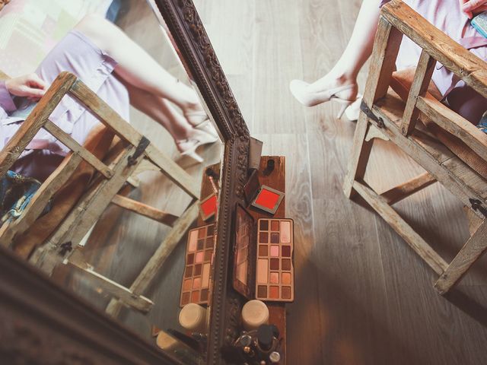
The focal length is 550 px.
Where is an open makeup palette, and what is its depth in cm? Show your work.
Position in the image: (264, 258)
Endpoints: (243, 207), (271, 301)
Size in the image = √((271 − 243)² + (301 − 207)²) = 98 px
Actual size ≈ 20.5 cm
Depth = focal length × actual size / size in the image = 550 × 20.5 / 98 = 115.1 cm
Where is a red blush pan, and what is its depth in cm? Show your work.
Position in the image: (268, 199)
Endpoints: (252, 202), (283, 197)
Size in the image = √((283 − 252)² + (202 − 197)²) = 31 px
Actual size ≈ 7.2 cm
Depth = focal length × actual size / size in the image = 550 × 7.2 / 31 = 127.7 cm
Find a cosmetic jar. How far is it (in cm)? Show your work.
Position in the image: (254, 315)
Endpoints: (246, 330), (261, 302)
Size in the image = √((261 − 246)² + (330 − 302)²) = 32 px
Actual size ≈ 6.1 cm
Depth = focal length × actual size / size in the image = 550 × 6.1 / 32 = 104.8 cm
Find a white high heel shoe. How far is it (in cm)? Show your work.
Position in the image: (319, 95)
Endpoints: (289, 89), (354, 100)
Size in the image = √((354 − 289)² + (100 − 89)²) = 66 px
Actual size ≈ 22.0 cm
Depth = focal length × actual size / size in the image = 550 × 22.0 / 66 = 183.3 cm
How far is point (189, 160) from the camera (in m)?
1.449
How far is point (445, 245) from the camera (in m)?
1.477
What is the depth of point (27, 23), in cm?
127.8
